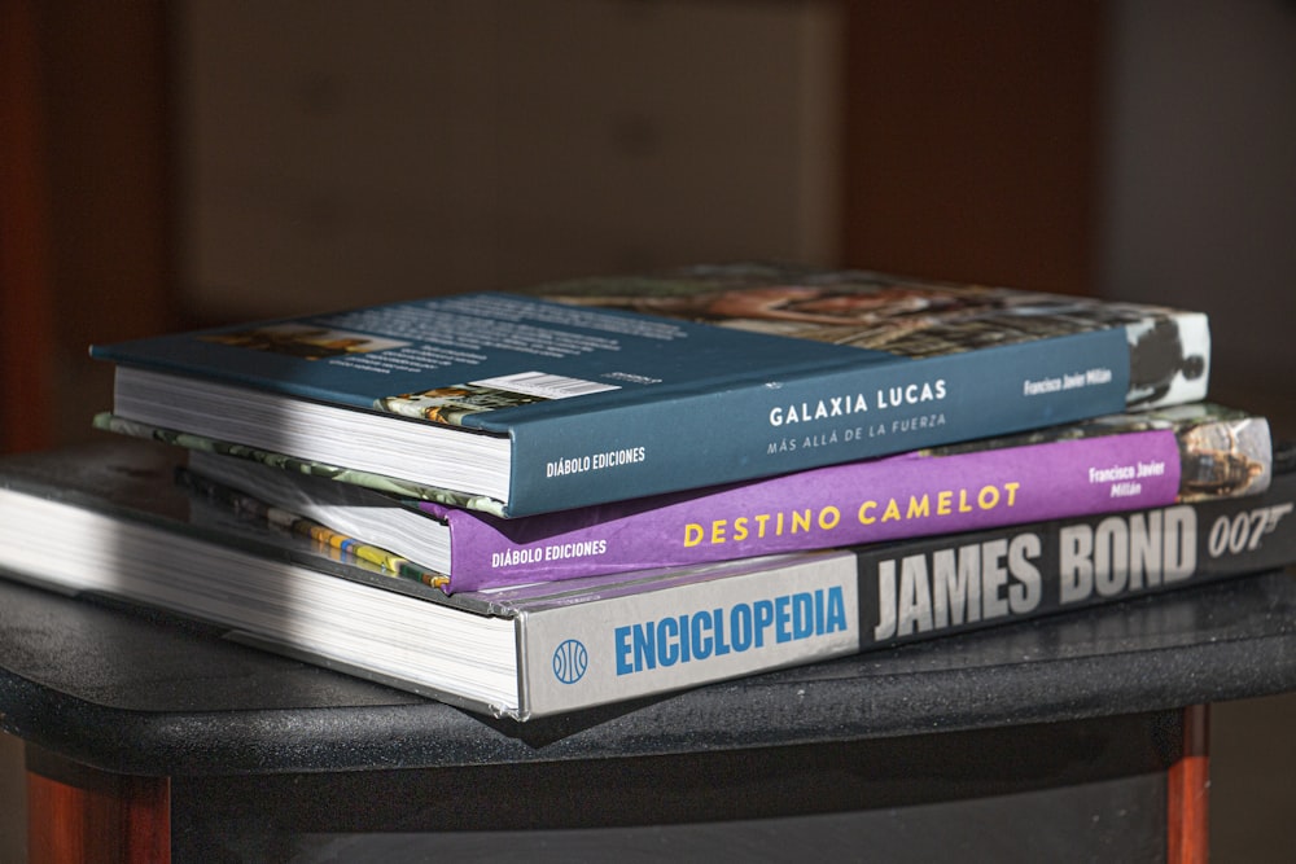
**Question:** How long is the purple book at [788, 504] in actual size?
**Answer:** ~260 millimeters

